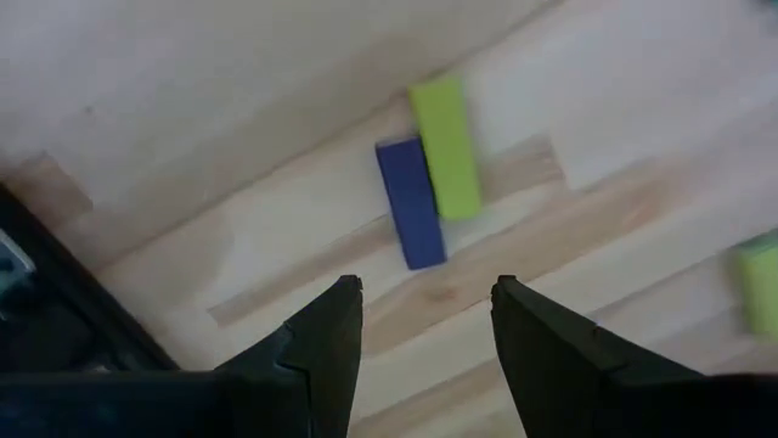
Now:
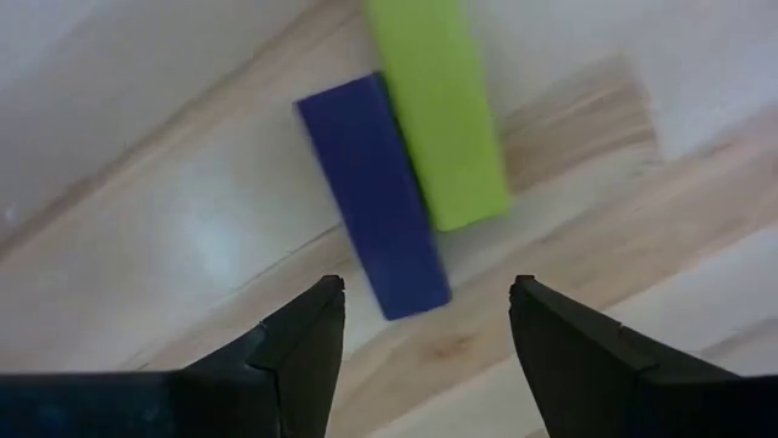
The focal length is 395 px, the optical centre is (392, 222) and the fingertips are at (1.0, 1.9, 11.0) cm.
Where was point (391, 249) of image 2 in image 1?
[416, 230]
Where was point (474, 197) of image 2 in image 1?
[462, 203]
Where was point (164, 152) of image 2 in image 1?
[295, 169]
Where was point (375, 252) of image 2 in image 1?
[406, 230]
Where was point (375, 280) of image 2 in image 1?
[405, 245]
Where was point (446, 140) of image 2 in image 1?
[449, 172]
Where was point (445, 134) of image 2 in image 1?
[449, 168]
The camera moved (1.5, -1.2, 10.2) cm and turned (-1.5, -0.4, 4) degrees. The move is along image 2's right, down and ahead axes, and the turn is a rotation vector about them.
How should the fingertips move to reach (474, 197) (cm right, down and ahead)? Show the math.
In image 1: (462, 203)
Lens distortion: small
Without the rotation = (462, 203) rotated by (1.5, 0.4, -4) degrees = (463, 188)
Disparity in x = 463 − 474 = -11 px
Pixels from centre = 463 − 392 = 71 px
Depth = (focal length × move right − pixels from centre × move ahead) ÷ disparity = (395 × 1.5 − 71 × 10.2) ÷ (-11) = (592.5 − 724.2) ÷ (-11) = -131.7 ÷ (-11) = 12.0 cm
Right of the camera = (x − centre x) × depth ÷ focal length = (474 − 392) × 12.0 ÷ 395 = 2.5 cm
Down from the camera = (y − centre y) × depth ÷ focal length = (197 − 222) × 12.0 ÷ 395 = -0.8 cm
Offset = (right, down, depth) − fingertips = (2.5, -0.8, 12.0) − (1.0, 1.9, 11.0) = (1.5, -2.7, 1.0) cm
If I closed now, would that point be between the fingertips? no
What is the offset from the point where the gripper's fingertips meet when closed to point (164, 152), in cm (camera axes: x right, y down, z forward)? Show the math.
In image 1: (295, 169)
Lens distortion: small
Without the rotation = (295, 169) rotated by (1.5, 0.4, -4) degrees = (294, 165)
Disparity in x = 294 − 164 = 130 px
Pixels from centre = 294 − 392 = -98 px
Depth = (focal length × move right − pixels from centre × move ahead) ÷ disparity = (395 × 1.5 − (-98) × 10.2) ÷ 130 = (592.5 − (-999.6)) ÷ 130 = 1592.1 ÷ 130 = 12.2 cm
Right of the camera = (x − centre x) × depth ÷ focal length = (164 − 392) × 12.2 ÷ 395 = -7.0 cm
Down from the camera = (y − centre y) × depth ÷ focal length = (152 − 222) × 12.2 ÷ 395 = -2.2 cm
Offset = (right, down, depth) − fingertips = (-7.0, -2.2, 12.2) − (1.0, 1.9, 11.0) = (-8.0, -4.1, 1.2) cm
If I closed now, would that point be between the fingertips? no
